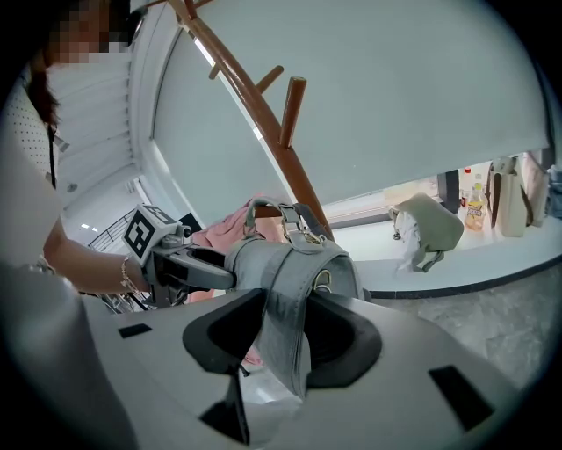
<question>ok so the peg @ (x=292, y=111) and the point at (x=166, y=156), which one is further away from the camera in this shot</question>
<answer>The point at (x=166, y=156).</answer>
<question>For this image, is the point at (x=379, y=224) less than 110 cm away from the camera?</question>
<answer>Yes.</answer>
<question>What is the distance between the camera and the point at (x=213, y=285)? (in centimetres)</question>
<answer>Approximately 15.4 cm.</answer>
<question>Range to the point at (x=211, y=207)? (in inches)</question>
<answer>Approximately 56.9 in.</answer>
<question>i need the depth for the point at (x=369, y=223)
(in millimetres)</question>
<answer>Approximately 734 mm.</answer>
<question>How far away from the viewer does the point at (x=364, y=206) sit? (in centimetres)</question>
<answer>Approximately 83.8 cm.</answer>
